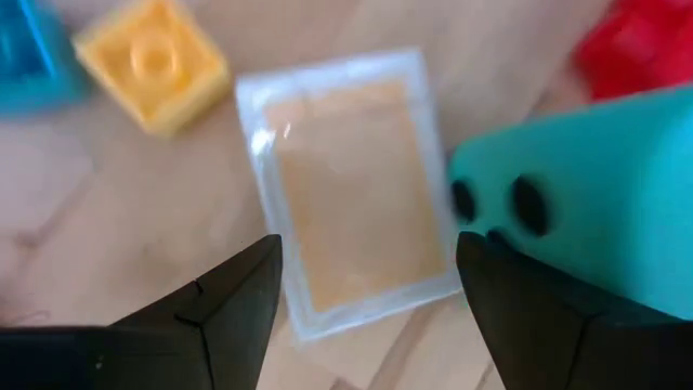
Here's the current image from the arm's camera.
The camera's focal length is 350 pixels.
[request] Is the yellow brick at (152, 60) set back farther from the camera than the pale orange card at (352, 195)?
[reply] no
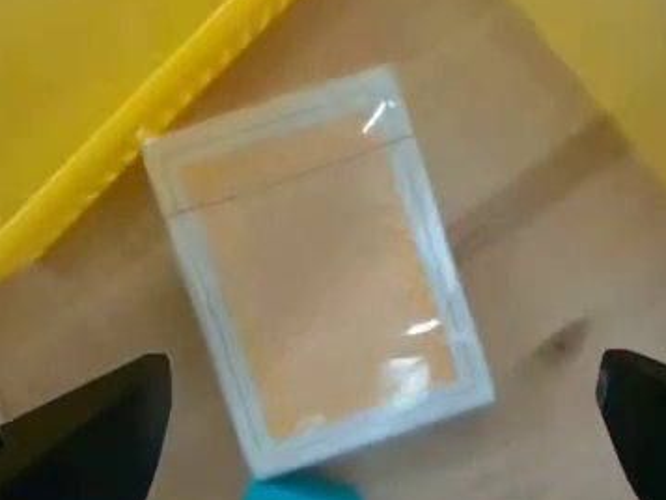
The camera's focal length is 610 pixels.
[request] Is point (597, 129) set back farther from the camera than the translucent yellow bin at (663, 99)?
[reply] yes
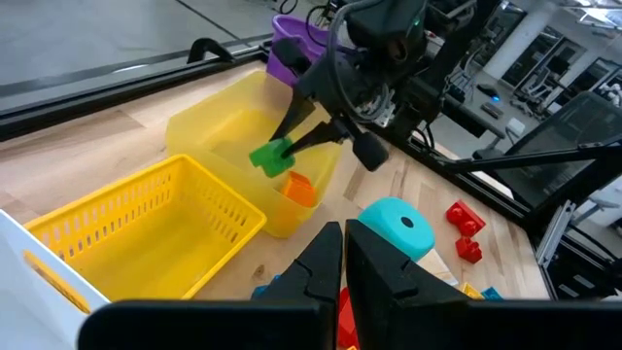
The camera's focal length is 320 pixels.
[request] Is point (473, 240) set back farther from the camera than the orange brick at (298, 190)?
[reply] yes
